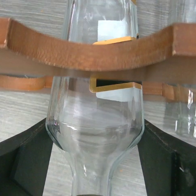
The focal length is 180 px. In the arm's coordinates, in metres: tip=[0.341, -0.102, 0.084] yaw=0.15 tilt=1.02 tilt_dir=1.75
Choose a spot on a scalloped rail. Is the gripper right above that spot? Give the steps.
Scalloped rail: at (90, 53)
Going straight down, the gripper lands at: (94, 121)
Error right in the image ≈ 0.002 m
Error up in the image ≈ 0.034 m
Image right, in the arm's axes = (cos(yaw), sin(yaw)) = (cos(0.15), sin(0.15)) = (0.989, 0.149)
Image up, in the arm's axes = (-sin(yaw), cos(yaw)) = (-0.149, 0.989)
Move = error right × image right + error up × image up = 0.002 × (0.989, 0.149) + 0.034 × (-0.149, 0.989) = (-0.003, 0.034) m
Target = tip + move = (0.341, -0.102) + (-0.003, 0.034) = (0.338, -0.068) m
Length of the move = √((-0.003)² + 0.034²) = 0.034 m
Lined up (within 0.02 m)? 0.034 ≥ 0.02, so no
